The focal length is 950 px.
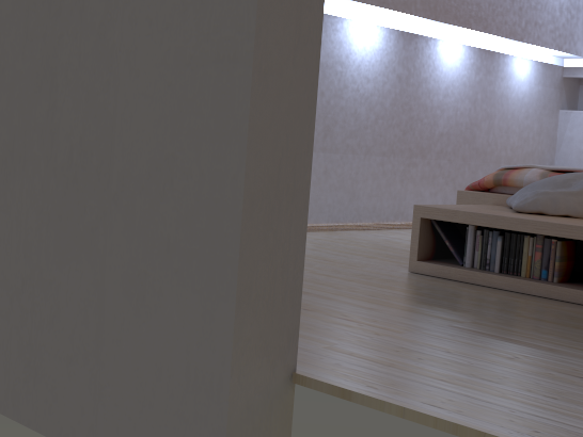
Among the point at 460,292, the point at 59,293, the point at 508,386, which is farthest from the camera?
the point at 460,292

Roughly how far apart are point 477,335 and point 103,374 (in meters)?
1.14

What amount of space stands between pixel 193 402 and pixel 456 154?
15.7 feet

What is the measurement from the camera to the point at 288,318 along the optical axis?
2263 mm

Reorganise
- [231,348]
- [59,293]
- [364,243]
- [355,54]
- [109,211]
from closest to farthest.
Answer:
[231,348] < [109,211] < [59,293] < [364,243] < [355,54]

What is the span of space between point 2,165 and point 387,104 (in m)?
3.63

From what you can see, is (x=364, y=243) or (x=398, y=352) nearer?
(x=398, y=352)

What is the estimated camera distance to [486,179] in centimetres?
478

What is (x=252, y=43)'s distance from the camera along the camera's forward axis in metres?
2.09

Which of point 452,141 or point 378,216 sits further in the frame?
point 452,141

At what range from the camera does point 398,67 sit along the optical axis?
20.2 ft

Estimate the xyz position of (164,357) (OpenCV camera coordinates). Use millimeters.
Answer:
(-306, 338, 2312)

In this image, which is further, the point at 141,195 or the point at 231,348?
the point at 141,195

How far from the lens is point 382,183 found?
6.17 m

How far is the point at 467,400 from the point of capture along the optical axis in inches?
84.6

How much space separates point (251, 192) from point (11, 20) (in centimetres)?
113

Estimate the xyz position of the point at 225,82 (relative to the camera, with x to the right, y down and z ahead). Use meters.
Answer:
(-0.15, -0.31, 2.15)

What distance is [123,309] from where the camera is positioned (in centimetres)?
243

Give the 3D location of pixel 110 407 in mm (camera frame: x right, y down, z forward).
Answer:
(-467, 490, 2473)

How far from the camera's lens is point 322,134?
18.7ft

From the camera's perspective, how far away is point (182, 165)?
2.26m

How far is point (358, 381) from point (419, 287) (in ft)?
5.24

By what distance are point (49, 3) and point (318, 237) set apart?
299 centimetres
